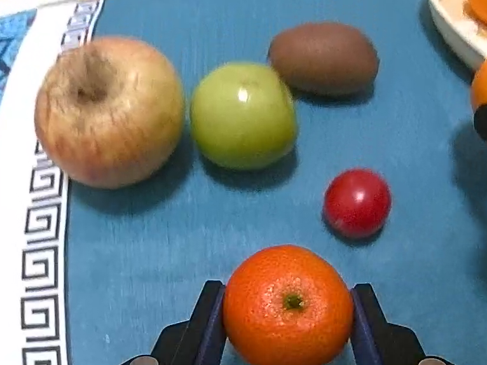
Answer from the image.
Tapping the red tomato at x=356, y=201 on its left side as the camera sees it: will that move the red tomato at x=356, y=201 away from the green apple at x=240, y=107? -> yes
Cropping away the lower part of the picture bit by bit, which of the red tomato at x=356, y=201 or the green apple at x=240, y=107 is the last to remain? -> the green apple
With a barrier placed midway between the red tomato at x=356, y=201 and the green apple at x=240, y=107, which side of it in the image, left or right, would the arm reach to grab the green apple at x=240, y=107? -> left
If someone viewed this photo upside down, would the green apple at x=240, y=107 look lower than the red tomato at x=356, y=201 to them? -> yes
